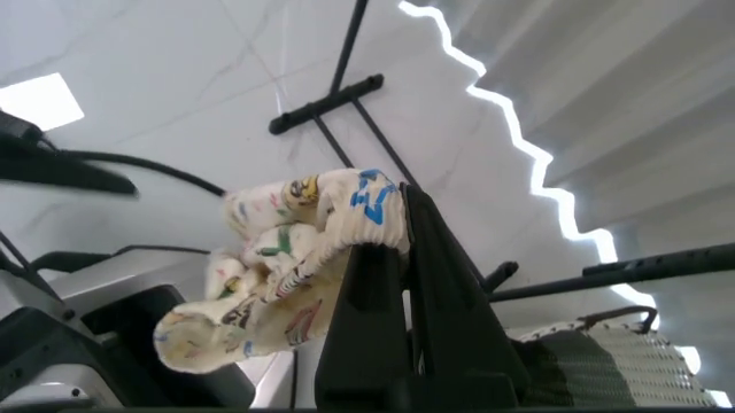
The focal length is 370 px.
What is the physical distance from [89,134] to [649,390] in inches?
55.51

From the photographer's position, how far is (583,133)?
1.246 m

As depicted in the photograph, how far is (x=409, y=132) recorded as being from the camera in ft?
3.948

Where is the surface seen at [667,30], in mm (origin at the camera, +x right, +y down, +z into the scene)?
(766, -444, 914)

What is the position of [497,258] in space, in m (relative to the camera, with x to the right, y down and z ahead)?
(0.417, 0.162, 1.149)

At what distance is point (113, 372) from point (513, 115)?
1.327 m

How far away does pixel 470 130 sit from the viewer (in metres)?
1.260

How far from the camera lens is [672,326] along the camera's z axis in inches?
47.37

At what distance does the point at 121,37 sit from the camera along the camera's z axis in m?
1.033

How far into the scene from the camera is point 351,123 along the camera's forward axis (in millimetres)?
1159

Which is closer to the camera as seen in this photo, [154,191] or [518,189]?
[154,191]

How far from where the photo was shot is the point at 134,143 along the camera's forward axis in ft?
3.154

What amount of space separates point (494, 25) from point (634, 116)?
55.6cm

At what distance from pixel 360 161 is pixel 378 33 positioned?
494 millimetres

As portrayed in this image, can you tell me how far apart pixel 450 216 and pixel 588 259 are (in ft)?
1.661

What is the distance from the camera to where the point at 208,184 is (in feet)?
3.249

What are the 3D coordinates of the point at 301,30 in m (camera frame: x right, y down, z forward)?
(-0.203, -0.579, 1.211)

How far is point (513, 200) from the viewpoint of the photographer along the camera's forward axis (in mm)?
1224

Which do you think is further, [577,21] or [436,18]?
[436,18]

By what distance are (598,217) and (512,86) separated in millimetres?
552
